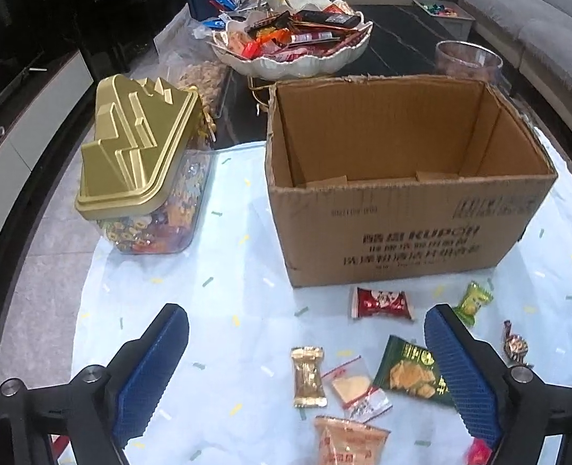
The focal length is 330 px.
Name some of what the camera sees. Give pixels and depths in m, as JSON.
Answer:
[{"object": "gold lid", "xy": [140, 172], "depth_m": 0.304}, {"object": "light blue cloth", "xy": [225, 367], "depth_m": 0.296}, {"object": "orange bag", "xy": [345, 461], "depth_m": 0.203}]

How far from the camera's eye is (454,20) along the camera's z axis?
124.1 centimetres

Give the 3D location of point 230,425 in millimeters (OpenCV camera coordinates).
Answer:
(-54, 179, 262)

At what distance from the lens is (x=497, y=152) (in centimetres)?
28.4

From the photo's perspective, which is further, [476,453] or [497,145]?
[497,145]

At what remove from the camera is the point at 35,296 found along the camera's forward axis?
2.868 feet

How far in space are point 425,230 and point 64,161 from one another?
1555 millimetres

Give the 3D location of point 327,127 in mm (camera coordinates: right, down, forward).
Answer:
(44, -112, 335)

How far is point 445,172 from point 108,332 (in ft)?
1.504

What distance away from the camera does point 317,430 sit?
0.238m

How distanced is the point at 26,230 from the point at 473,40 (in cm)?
239.0

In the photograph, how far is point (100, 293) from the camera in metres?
0.360

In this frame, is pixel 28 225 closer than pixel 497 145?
No

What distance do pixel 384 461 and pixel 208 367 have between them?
0.188 metres

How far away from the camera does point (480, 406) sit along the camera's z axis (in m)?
0.064

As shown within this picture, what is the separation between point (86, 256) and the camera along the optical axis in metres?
0.936

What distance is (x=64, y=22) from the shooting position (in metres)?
1.092

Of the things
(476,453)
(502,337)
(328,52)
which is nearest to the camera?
(476,453)
